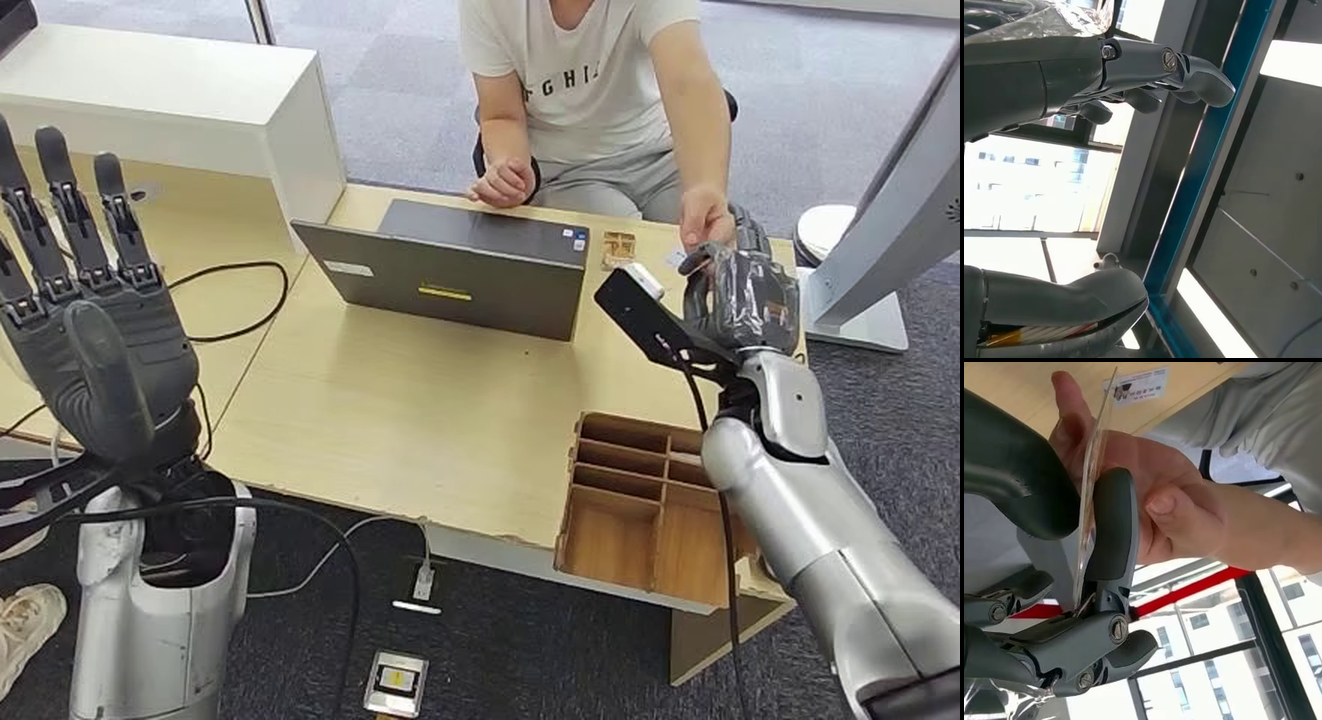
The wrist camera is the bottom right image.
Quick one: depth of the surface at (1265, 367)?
76.6cm
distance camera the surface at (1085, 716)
331.4cm
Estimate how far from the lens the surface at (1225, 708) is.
387.9cm
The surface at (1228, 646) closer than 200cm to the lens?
no
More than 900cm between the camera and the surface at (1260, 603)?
no
